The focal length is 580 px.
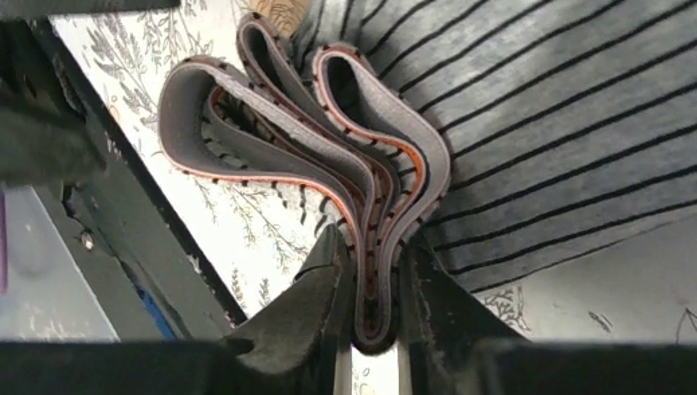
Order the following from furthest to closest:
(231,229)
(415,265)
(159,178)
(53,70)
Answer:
(53,70)
(159,178)
(231,229)
(415,265)

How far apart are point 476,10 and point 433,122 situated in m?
0.026

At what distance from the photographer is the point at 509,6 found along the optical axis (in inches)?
4.35

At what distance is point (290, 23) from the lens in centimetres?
16.7

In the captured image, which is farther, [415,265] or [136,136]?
[136,136]

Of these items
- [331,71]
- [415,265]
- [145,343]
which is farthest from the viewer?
[331,71]

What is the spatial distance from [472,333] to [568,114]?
2.04 inches

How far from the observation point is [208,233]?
0.241 metres

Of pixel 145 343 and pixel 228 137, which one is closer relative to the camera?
pixel 145 343

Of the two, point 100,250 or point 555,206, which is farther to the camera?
point 100,250

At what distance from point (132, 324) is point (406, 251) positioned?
0.246 metres

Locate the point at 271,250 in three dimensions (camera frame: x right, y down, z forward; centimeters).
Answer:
(-2.7, 1.9, 21.0)

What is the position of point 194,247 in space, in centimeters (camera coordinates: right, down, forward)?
(-6.6, 2.1, 25.6)

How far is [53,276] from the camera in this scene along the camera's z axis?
411mm

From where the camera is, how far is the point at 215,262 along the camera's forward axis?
0.800ft

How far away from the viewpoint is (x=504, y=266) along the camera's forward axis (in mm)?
132

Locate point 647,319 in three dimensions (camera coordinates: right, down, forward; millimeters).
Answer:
(61, 25, 116)

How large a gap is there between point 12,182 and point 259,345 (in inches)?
2.77

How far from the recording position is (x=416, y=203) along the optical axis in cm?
12.5

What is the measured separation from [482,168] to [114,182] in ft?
0.731

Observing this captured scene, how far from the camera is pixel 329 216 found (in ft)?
0.590

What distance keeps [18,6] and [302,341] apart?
13.2 cm

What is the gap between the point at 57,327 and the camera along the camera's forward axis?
1.459 feet
